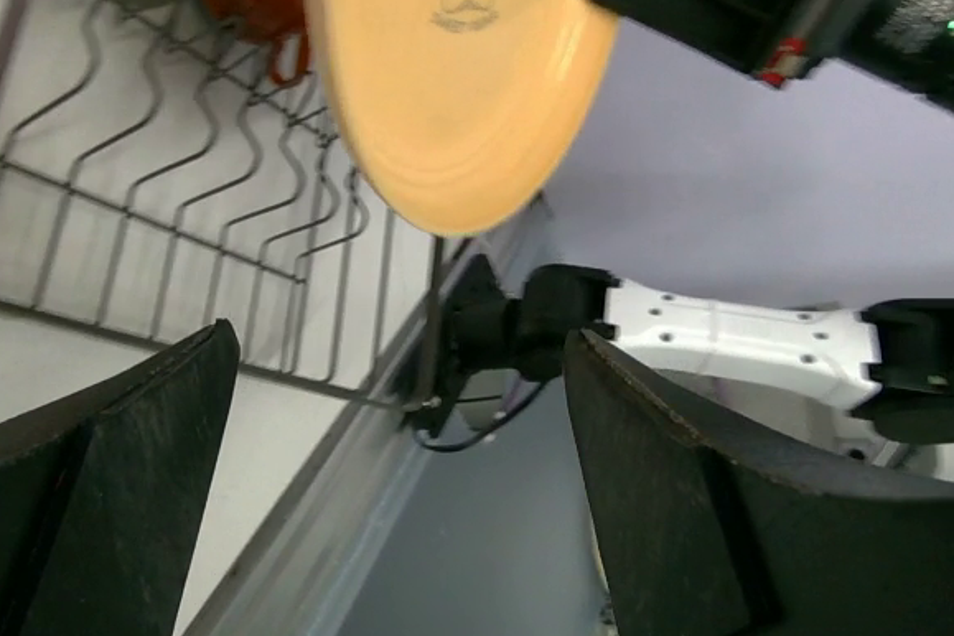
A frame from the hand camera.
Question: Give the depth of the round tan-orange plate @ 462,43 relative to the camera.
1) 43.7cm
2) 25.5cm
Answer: 2

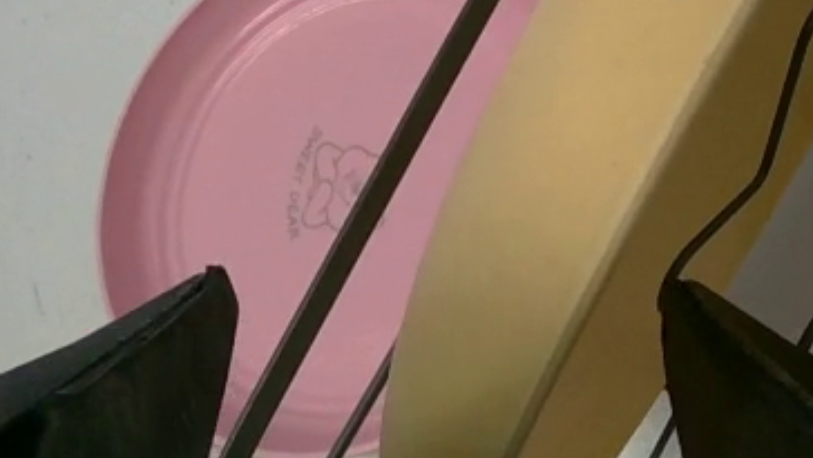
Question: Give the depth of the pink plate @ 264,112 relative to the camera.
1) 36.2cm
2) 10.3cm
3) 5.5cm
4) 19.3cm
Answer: 1

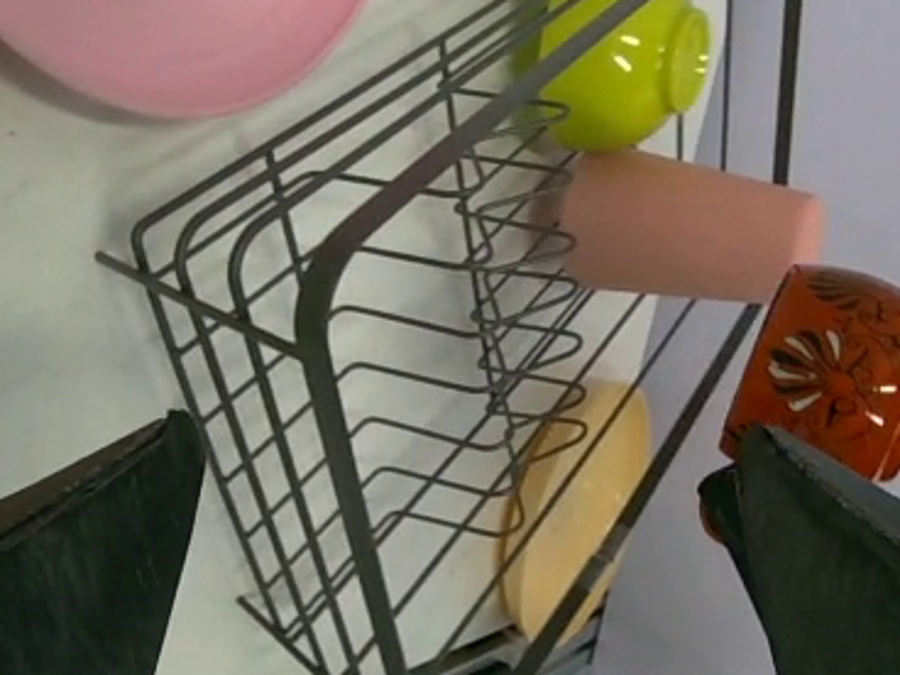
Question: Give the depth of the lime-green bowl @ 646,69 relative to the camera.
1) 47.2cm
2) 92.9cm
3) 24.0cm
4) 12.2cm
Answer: 1

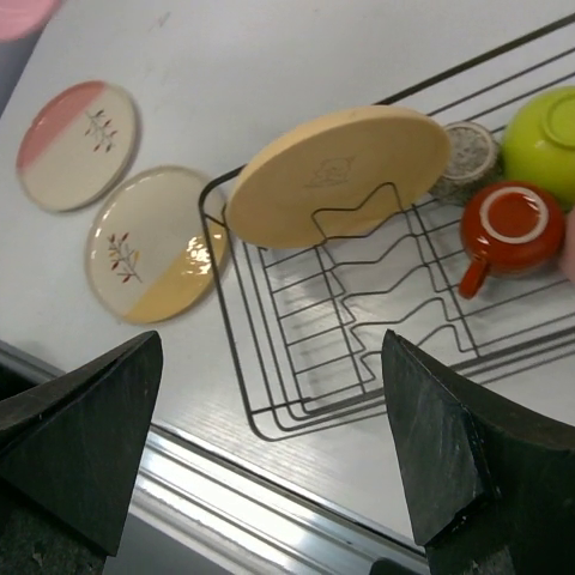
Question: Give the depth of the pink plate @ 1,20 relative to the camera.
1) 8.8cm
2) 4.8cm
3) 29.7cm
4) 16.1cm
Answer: 3

